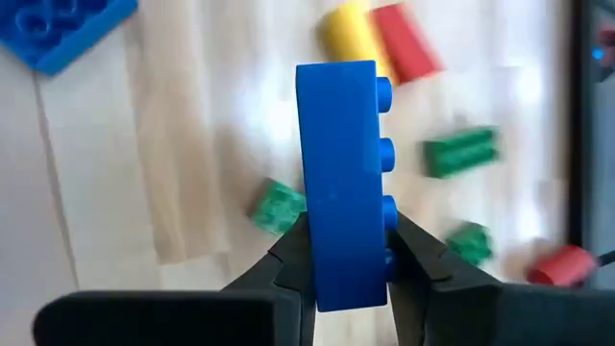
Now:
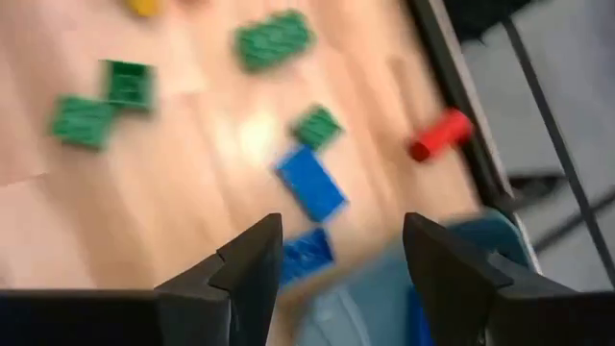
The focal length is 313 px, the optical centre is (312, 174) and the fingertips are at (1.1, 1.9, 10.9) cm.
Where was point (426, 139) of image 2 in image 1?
[546, 268]
